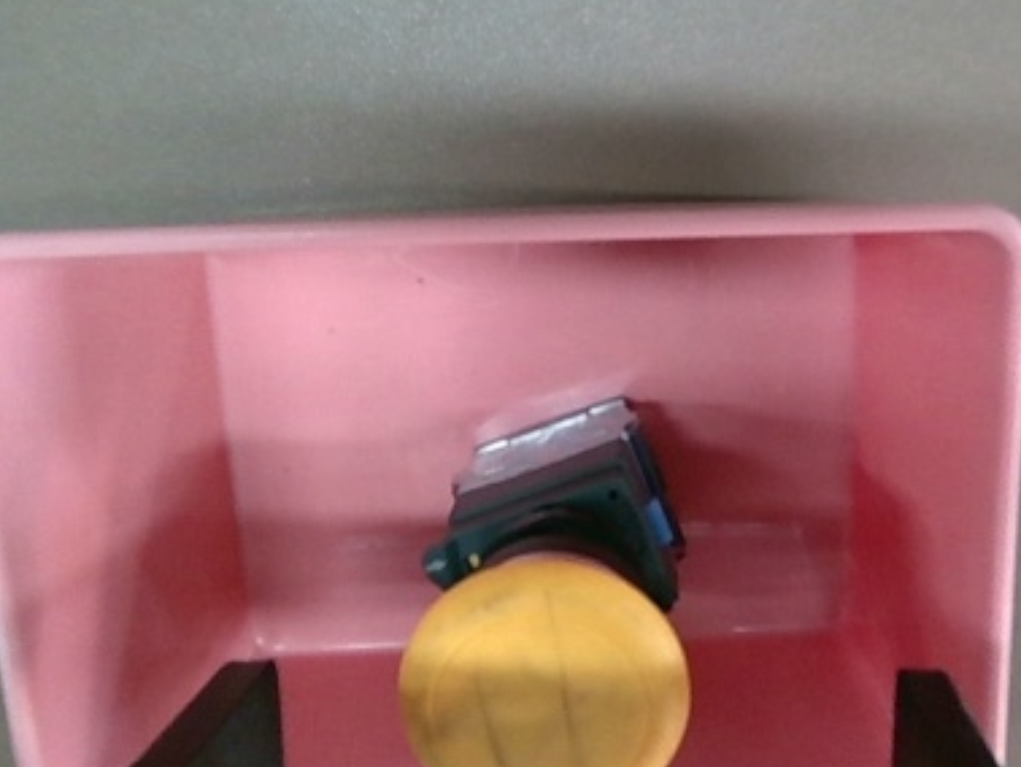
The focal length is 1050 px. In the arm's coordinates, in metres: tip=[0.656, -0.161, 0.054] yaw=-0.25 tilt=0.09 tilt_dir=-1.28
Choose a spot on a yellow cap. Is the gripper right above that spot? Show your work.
Yellow cap: at (541, 673)
Where the gripper would land: (597, 695)
Gap right in the image ≈ -0.006 m
Gap up in the image ≈ 0.018 m
Image right, in the arm's axes = (cos(yaw), sin(yaw)) = (cos(-0.25), sin(-0.25)) = (0.969, -0.247)
Image up, in the arm's axes = (-sin(yaw), cos(yaw)) = (0.247, 0.969)
Move = gap right * image right + gap up * image up = -0.006 * (0.969, -0.247) + 0.018 * (0.247, 0.969) = (-0.001, 0.019) m
Goal = tip + move = (0.656, -0.161) + (-0.001, 0.019) = (0.655, -0.142) m
Distance to move = sqrt((-0.001)^2 + 0.019^2) = 0.019 m
Lined up (within 0.02 m)? 0.019 < 0.02, so yes
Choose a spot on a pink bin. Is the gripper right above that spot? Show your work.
Pink bin: at (217, 425)
Where the gripper would land: (597, 695)
Gap right in the image ≈ -0.073 m
Gap up in the image ≈ 0.031 m
Image right, in the arm's axes = (cos(yaw), sin(yaw)) = (cos(-0.25), sin(-0.25)) = (0.969, -0.247)
Image up, in the arm's axes = (-sin(yaw), cos(yaw)) = (0.247, 0.969)
Move = gap right * image right + gap up * image up = -0.073 * (0.969, -0.247) + 0.031 * (0.247, 0.969) = (-0.063, 0.048) m
Goal = tip + move = (0.656, -0.161) + (-0.063, 0.048) = (0.593, -0.113) m
Distance to move = sqrt((-0.063)^2 + 0.048^2) = 0.079 m
Lined up (within 0.02 m)? 0.079 >= 0.02, so no
